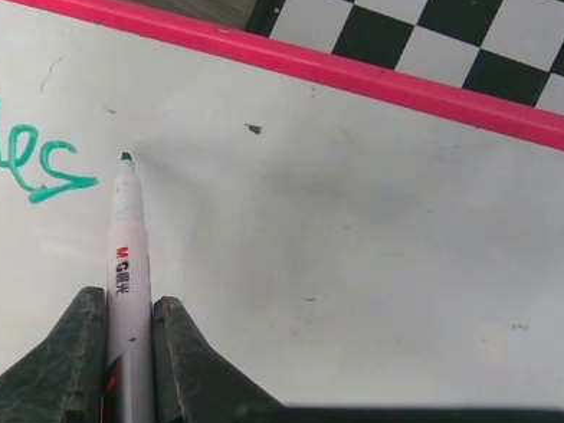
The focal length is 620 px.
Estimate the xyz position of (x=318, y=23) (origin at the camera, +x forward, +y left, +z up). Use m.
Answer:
(0.370, -0.019, 0.107)

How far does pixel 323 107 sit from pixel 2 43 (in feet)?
0.31

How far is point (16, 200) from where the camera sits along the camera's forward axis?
0.716 ft

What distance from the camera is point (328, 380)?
0.792ft

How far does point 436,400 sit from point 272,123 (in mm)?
123

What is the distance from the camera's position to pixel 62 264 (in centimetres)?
23.9

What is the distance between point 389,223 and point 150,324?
0.08m

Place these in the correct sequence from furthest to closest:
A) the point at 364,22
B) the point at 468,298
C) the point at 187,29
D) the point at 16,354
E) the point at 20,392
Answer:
1. the point at 364,22
2. the point at 16,354
3. the point at 468,298
4. the point at 187,29
5. the point at 20,392

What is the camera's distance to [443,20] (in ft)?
1.21

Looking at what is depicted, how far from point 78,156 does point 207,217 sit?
0.153 feet

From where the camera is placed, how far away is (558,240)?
6.81 inches

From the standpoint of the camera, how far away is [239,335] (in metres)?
0.24

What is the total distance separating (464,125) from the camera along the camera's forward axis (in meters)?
0.16

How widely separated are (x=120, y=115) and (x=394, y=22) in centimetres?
23.1

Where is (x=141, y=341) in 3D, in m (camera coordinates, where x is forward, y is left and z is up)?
(0.117, 0.027, -0.025)

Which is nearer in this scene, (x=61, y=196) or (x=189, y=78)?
(x=189, y=78)

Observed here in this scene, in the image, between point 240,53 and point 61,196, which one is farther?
point 61,196

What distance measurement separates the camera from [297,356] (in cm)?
23.6

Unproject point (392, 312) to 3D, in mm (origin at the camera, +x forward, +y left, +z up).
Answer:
(207, -33, -32)

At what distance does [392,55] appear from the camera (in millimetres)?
368

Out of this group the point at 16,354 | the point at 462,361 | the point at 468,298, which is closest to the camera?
the point at 468,298

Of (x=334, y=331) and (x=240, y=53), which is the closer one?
(x=240, y=53)

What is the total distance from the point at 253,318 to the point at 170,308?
0.10 meters
